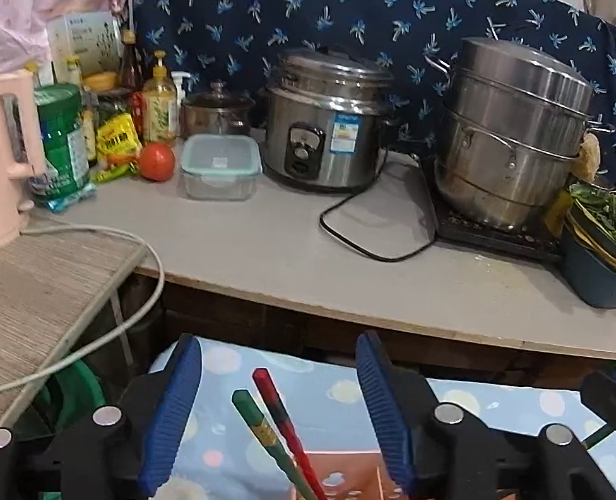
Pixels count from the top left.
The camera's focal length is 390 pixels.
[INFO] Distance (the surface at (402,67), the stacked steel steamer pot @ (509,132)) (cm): 41.4
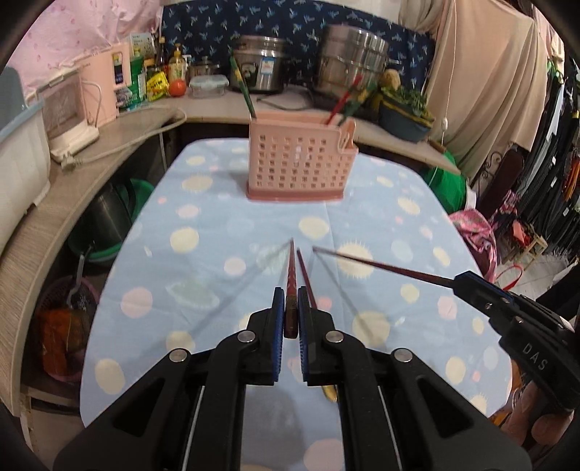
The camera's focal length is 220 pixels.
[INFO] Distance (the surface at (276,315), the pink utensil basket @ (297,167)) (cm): 29.9
